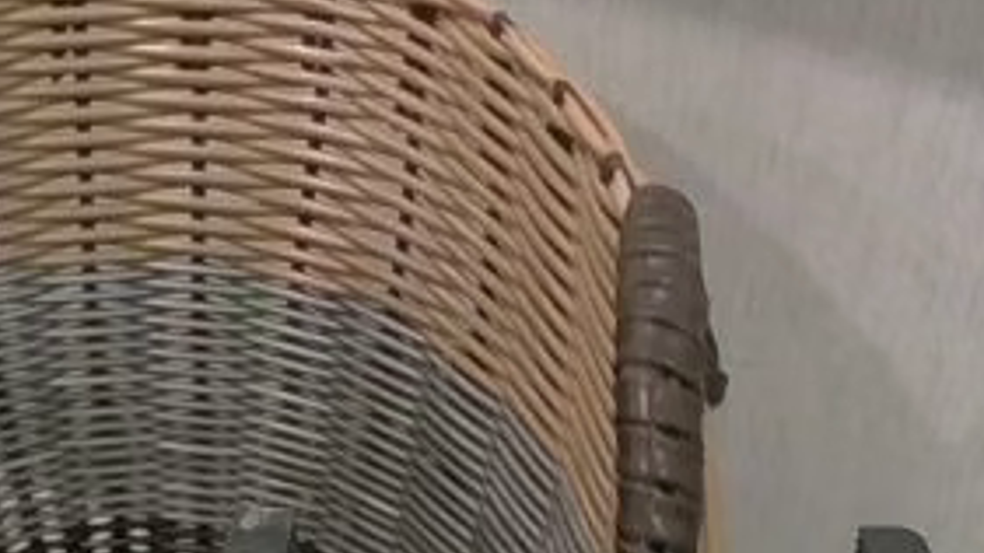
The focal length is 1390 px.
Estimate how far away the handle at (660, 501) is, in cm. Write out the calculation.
True size ≈ 1.2 cm
Opposite edges: (616, 499), (707, 505)
Size in the image = √((707 - 616)² + (505 - 499)²) = 91 px
Distance = focal length × true size / size in the image = 1390 × 1.2 / 91 = 18.3 cm
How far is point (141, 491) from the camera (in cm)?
52.9
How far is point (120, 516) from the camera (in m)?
0.53
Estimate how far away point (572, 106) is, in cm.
36.8
